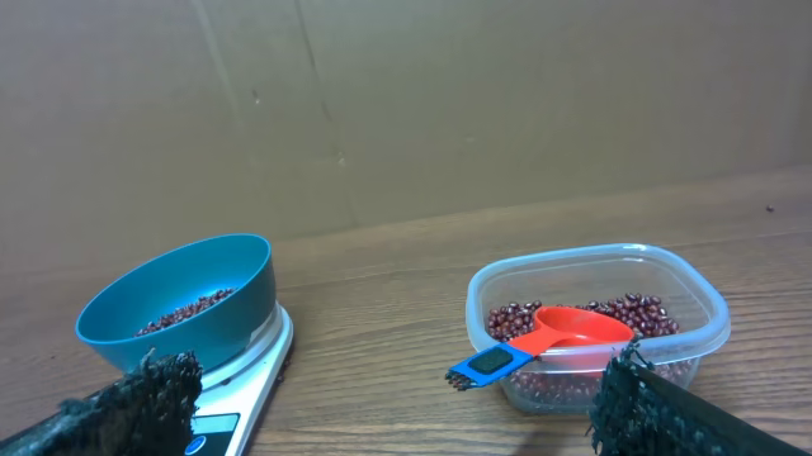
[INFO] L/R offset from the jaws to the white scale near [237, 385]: Left: 14 cm.
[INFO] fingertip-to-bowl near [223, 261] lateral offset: Left: 20 cm.
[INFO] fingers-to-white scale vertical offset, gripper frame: Down: 20 cm.
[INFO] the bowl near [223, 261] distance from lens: 45 cm.
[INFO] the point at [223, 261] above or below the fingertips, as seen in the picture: Above.
